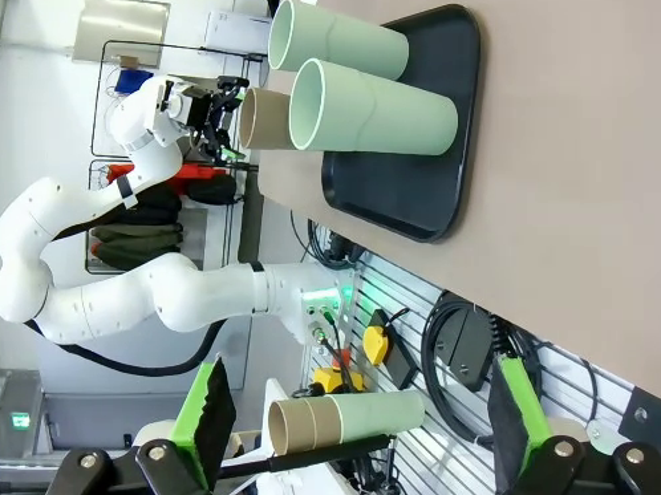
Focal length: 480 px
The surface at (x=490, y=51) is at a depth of 43.0 cm.
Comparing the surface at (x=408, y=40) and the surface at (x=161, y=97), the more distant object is the surface at (x=161, y=97).
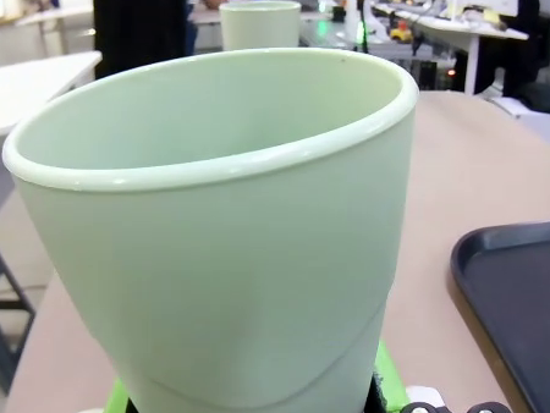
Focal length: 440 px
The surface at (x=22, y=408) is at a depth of 20.8 cm.
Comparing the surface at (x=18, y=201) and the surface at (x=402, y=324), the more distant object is the surface at (x=18, y=201).
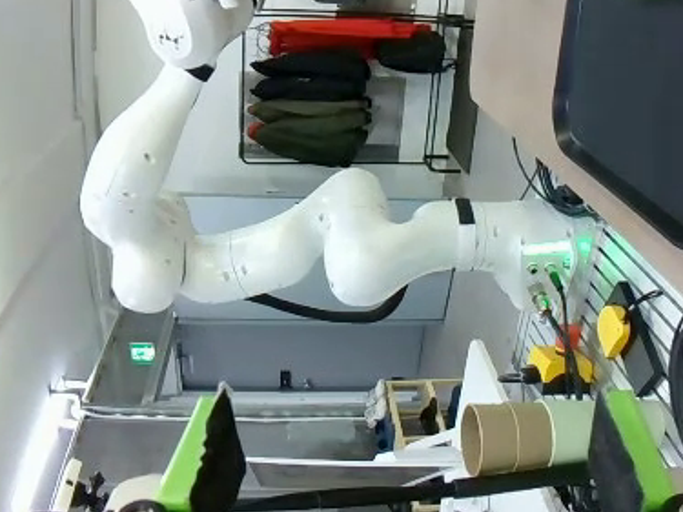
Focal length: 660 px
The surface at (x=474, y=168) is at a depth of 411.8 cm.
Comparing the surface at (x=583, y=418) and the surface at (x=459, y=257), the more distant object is the surface at (x=459, y=257).
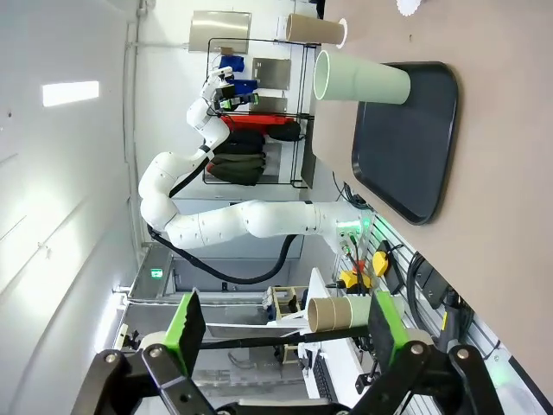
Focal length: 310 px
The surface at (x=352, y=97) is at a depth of 49.6 cm.
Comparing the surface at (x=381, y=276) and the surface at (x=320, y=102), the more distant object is the surface at (x=320, y=102).
